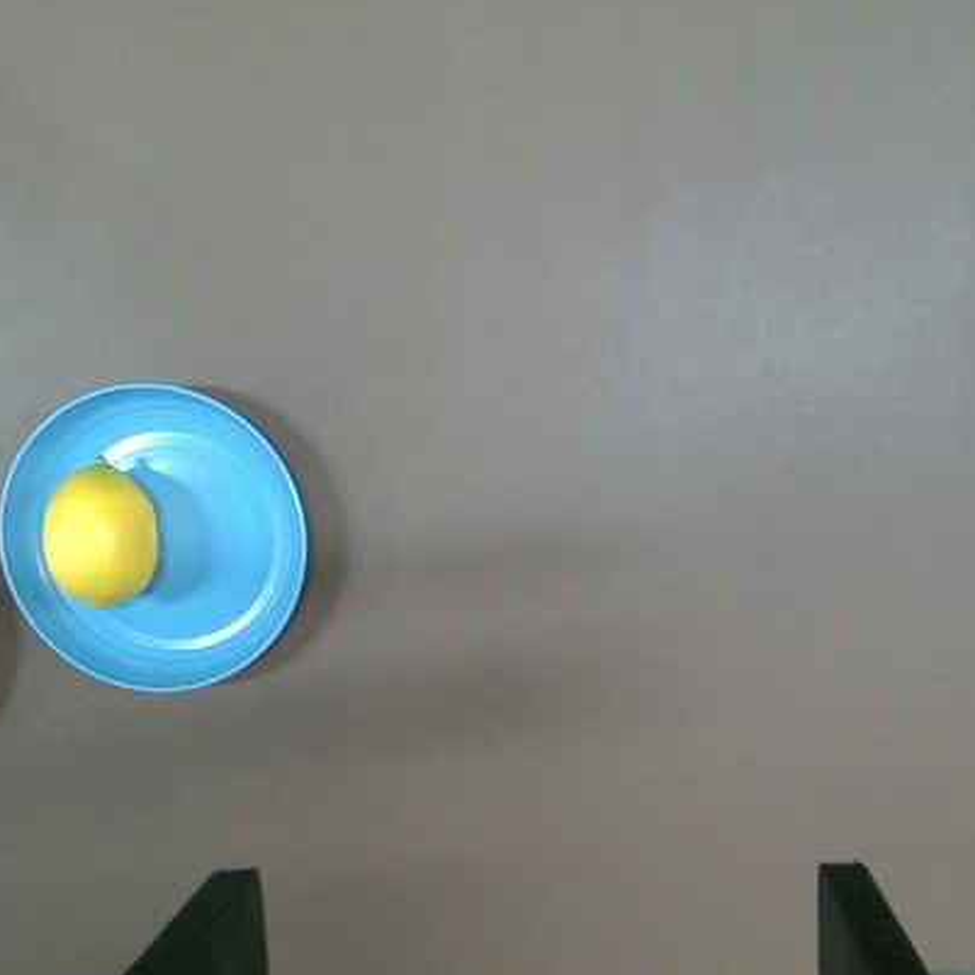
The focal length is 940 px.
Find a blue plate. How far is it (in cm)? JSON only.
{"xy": [224, 592], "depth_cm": 61.6}
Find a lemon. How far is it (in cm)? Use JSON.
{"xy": [100, 519], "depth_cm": 55.5}
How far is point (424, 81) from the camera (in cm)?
57.8
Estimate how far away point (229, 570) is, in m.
0.614
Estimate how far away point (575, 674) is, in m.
0.626
